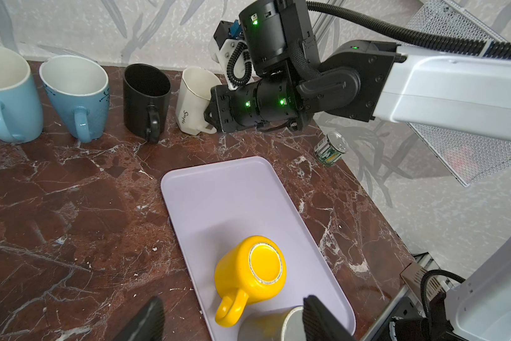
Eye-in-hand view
<question>In the approach direction, what's the distance between the fingertips and the base-up grey mug at (271, 338)? Measure in mm. Tell me briefly.</question>
<answer>Around 85 mm forward.</answer>
<question>Does the base-up grey mug at (271, 338) appear on the right-hand side relative to the gripper? True or false?</question>
<answer>True.</answer>
<question>Sighting down the gripper, is the white mug at (200, 80) within 40 mm of that line? True or false?</question>
<answer>False.</answer>
<question>how far is the yellow mug at (250, 270) off the gripper centerline, left or right? Measure in mm. Tell me briefly.</question>
<answer>Probably 24 mm right.</answer>
<question>How much up or down, in end-effector terms, separates the jaws' aim from the base-up grey mug at (271, 338)? Measure in mm. Answer in a sentence.</question>
<answer>Offset is 170 mm down.</answer>
